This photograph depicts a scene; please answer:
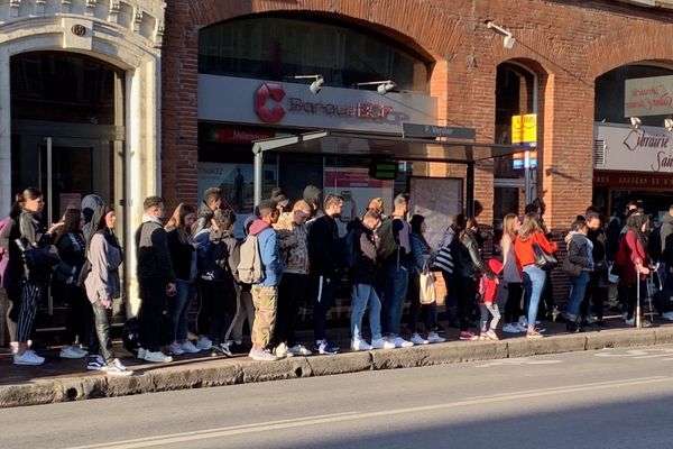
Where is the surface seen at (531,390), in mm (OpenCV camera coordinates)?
(2079, 1768, 10305)

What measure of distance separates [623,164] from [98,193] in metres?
11.4

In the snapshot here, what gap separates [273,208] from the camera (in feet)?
38.9

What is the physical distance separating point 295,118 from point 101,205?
206 inches

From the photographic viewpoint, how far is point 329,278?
12.6m

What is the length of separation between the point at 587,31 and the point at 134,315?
11179 mm

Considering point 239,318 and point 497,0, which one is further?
point 497,0

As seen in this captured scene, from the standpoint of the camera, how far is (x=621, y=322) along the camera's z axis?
55.0 feet

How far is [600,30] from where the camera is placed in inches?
770

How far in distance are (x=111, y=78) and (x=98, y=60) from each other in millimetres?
327

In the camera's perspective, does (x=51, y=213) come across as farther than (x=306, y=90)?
No

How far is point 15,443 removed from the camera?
7.84 metres

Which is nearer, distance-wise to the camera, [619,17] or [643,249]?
[643,249]

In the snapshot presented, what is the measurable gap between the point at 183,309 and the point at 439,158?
564cm

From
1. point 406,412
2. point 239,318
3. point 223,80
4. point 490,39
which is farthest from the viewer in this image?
point 490,39

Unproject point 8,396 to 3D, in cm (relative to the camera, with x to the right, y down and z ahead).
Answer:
(-333, 175, 978)

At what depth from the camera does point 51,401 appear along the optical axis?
32.9 feet

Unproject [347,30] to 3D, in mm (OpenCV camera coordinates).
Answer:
(185, -3357, 16734)

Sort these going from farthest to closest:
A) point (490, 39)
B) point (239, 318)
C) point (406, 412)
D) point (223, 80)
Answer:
point (490, 39), point (223, 80), point (239, 318), point (406, 412)

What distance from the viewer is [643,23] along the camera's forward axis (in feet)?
66.7

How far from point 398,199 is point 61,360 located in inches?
195

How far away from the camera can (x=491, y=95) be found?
17938 mm

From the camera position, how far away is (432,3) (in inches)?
669
